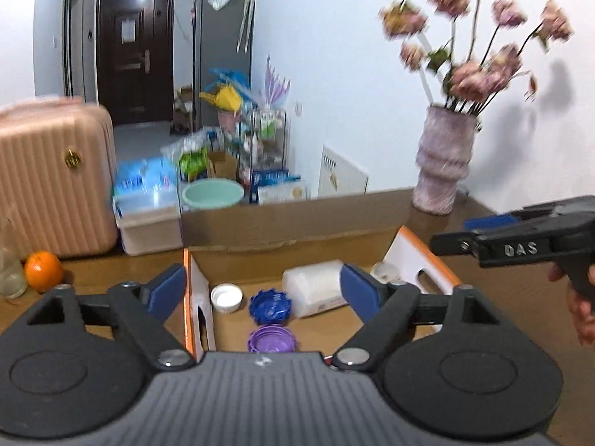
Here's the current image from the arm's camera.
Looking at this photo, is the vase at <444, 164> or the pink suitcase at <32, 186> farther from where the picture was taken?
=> the vase
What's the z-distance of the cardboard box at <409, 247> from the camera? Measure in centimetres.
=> 42.3 centimetres
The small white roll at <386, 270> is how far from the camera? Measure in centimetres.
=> 42.3 centimetres
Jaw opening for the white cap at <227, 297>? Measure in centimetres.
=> 4.2 centimetres
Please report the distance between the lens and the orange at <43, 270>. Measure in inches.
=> 13.7 inches
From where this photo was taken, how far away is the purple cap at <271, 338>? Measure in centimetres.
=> 32.2 centimetres
